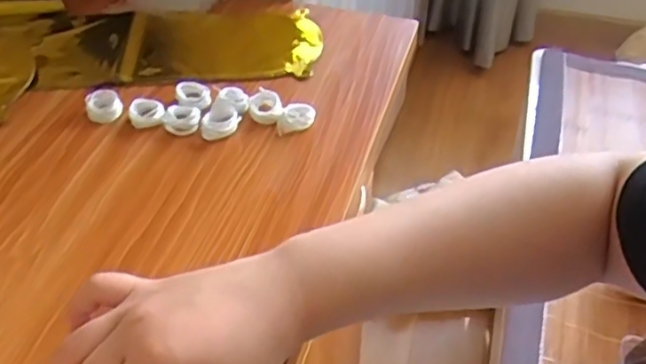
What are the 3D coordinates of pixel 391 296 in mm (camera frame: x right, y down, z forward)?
(41, 67, 379)

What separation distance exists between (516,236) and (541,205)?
0.081ft

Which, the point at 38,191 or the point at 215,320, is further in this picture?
the point at 38,191

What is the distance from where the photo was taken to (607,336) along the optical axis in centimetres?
77.7

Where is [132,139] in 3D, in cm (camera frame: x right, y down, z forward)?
(-15.3, -3.4, 51.6)

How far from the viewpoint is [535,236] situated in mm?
404

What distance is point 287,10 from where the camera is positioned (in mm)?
668

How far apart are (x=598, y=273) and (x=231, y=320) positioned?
0.242 metres

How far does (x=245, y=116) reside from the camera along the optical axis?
53.1 cm

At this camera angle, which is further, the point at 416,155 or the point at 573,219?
the point at 416,155

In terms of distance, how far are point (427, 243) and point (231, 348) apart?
0.134 m

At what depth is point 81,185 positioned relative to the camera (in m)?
0.473

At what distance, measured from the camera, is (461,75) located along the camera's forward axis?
1600 mm

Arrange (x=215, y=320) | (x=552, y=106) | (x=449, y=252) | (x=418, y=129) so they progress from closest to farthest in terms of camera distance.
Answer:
(x=215, y=320) → (x=449, y=252) → (x=552, y=106) → (x=418, y=129)

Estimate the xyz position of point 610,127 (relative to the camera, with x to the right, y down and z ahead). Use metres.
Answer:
(0.469, -0.089, 1.047)

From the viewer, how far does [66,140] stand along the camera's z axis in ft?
1.677

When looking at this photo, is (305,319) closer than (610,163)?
Yes

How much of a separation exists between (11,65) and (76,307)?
1.097ft

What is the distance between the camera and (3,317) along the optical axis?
1.305 ft

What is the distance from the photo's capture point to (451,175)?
1556 mm

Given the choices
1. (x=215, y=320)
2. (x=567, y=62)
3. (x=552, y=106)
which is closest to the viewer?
(x=215, y=320)

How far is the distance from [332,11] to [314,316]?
0.391 m

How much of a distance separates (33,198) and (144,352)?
208mm
